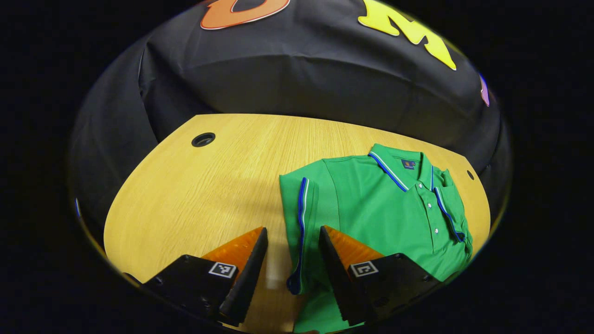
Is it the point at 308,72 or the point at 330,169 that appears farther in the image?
the point at 308,72

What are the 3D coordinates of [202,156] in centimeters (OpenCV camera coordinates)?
(-16.1, -2.7, 21.8)

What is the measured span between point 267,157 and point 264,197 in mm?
80

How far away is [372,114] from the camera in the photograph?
320 mm

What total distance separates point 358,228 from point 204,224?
0.567ft

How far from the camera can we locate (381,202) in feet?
0.567

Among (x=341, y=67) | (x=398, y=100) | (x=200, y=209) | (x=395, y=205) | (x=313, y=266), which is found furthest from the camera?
(x=398, y=100)

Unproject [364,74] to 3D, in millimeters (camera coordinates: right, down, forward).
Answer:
(158, -247, 246)

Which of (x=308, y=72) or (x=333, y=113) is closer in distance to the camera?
(x=308, y=72)

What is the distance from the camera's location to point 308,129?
306 millimetres

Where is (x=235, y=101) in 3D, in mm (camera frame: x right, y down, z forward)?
(-158, -204, 330)

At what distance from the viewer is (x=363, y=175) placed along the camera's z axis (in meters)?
0.212

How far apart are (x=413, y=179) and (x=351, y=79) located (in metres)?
0.275

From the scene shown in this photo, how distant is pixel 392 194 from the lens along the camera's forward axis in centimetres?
18.3

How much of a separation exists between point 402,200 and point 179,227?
30.1 cm

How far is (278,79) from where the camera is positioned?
28.2 cm

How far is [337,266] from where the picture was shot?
74 mm

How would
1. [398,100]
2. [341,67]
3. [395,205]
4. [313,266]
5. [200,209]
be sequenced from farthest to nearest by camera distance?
[398,100]
[341,67]
[395,205]
[200,209]
[313,266]

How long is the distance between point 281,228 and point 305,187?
0.064m

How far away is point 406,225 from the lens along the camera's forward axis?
0.143m

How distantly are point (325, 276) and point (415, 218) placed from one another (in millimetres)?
152

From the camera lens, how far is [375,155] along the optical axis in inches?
9.34

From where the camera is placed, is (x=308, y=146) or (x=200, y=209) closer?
(x=200, y=209)
